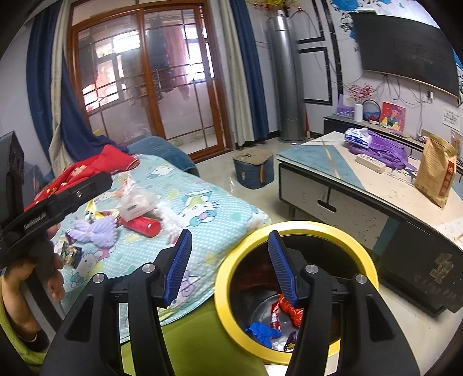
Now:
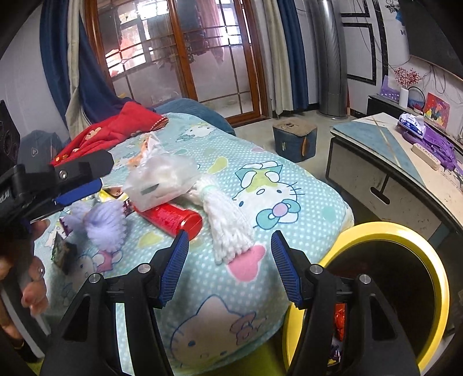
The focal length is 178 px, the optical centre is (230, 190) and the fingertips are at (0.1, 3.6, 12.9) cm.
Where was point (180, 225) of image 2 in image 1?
[147, 226]
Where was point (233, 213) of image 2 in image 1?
[177, 220]
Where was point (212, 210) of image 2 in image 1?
[164, 216]
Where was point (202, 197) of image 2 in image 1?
[160, 211]
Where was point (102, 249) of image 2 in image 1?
[101, 246]
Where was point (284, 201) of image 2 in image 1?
[207, 211]
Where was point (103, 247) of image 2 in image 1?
[102, 245]
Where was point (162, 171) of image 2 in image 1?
[138, 198]
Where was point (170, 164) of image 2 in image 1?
[142, 194]
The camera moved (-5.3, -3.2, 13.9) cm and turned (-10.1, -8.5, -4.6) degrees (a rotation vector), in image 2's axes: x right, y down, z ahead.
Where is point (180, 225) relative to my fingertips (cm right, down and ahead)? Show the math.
In image 1: (147, 226)
Lens distortion: too large to triangulate
Estimated depth ≈ 16.1 cm
Right of the camera ≈ -4.7 cm
Down from the camera ≈ 3.3 cm
Offset = (right, down, depth) − fingertips = (-4.7, 3.3, 16.1) − (0.1, 3.6, 12.9) = (-4.8, -0.3, 3.2) cm
Is that point where the fingertips would close? no
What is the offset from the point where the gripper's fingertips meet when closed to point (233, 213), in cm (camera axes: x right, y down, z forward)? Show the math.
In image 1: (177, 220)
Lens distortion: too large to triangulate
Estimated depth ≈ 13.8 cm
Right of the camera = (x − centre x) × depth ÷ focal length = (233 − 230) × 13.8 ÷ 178 = 0.2 cm
Down from the camera = (y − centre y) × depth ÷ focal length = (213 − 190) × 13.8 ÷ 178 = 1.8 cm
Offset = (right, down, depth) − fingertips = (0.2, 1.8, 13.8) − (0.1, 3.6, 12.9) = (0.1, -1.8, 0.9) cm
Is that point where the fingertips would close? maybe
